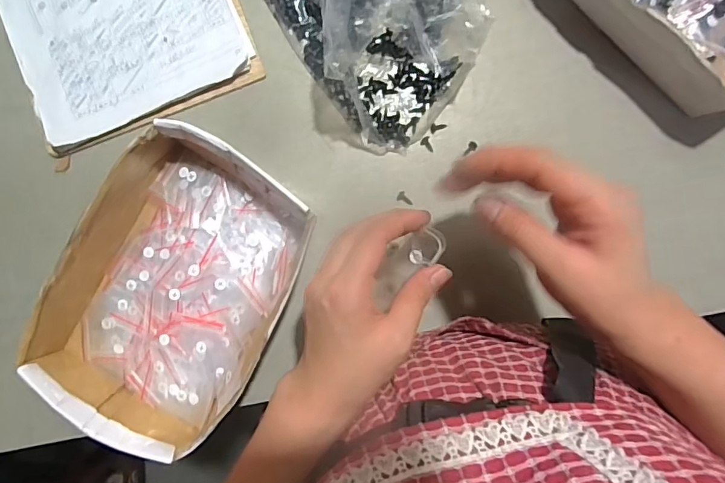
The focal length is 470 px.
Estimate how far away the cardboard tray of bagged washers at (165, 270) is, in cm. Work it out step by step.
Edge pixels: (241, 154), (93, 440)
Real span: about 28.3 cm
Apparent span = sqrt((241 - 93)^2 + (440 - 154)^2) = 322 px
Distance = focal length * real span / apparent span = 470 * 28.3 / 322 = 41.3 cm
